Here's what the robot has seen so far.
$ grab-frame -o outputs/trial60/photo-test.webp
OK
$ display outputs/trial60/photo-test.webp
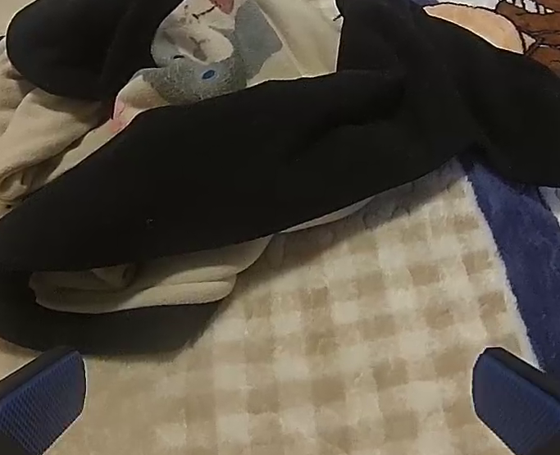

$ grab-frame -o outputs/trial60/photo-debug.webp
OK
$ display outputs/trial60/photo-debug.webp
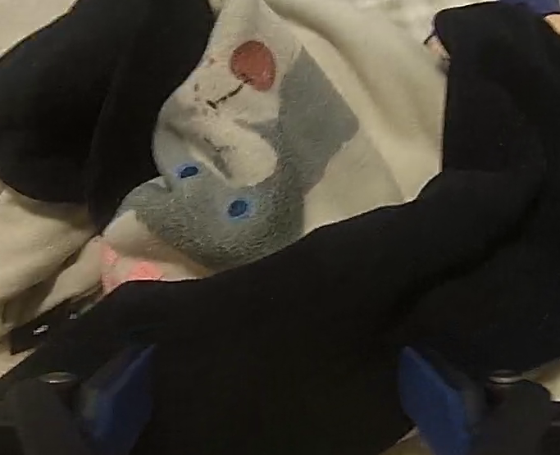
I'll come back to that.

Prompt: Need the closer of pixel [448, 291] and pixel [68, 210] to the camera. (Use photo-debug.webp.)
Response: pixel [448, 291]

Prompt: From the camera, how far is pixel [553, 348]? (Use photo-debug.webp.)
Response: 0.158 m

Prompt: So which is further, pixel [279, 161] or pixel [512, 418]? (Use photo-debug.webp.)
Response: pixel [279, 161]

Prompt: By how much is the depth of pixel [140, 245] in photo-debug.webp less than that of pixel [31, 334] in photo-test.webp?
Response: 0.075 m

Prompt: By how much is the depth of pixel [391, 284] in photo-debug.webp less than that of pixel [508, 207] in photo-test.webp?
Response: 0.119 m

